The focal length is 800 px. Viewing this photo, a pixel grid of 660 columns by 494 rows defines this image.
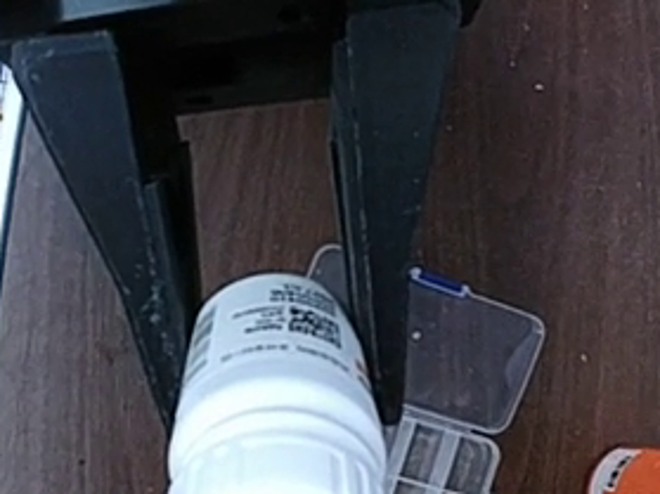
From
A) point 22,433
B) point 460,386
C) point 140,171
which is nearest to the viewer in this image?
point 140,171

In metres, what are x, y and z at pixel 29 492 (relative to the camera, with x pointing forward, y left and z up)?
(0.363, 0.145, -0.123)

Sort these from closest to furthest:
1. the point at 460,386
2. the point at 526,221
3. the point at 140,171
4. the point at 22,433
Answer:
1. the point at 140,171
2. the point at 22,433
3. the point at 460,386
4. the point at 526,221

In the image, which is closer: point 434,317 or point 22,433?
point 22,433

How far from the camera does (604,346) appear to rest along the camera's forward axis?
44.5 cm

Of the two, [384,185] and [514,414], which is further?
[514,414]

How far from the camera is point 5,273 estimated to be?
1.235ft

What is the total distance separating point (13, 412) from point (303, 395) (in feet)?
1.001

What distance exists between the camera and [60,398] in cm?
37.4

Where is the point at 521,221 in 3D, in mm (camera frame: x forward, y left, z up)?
(445, -108, 14)

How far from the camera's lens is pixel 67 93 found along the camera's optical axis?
12.7 cm

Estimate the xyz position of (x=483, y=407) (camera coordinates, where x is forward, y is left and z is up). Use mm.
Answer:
(417, -81, -86)

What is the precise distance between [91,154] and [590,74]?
0.408 meters

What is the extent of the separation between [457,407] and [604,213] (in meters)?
0.147

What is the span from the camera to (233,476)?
0.094 metres

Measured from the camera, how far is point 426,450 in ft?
1.296

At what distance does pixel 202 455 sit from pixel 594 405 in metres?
0.382

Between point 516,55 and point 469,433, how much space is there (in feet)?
0.726

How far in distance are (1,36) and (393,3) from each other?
0.067m

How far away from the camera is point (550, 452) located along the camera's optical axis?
16.84 inches

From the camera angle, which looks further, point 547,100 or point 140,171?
point 547,100

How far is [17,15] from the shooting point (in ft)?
0.417

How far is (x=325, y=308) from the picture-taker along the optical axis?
5.32 inches
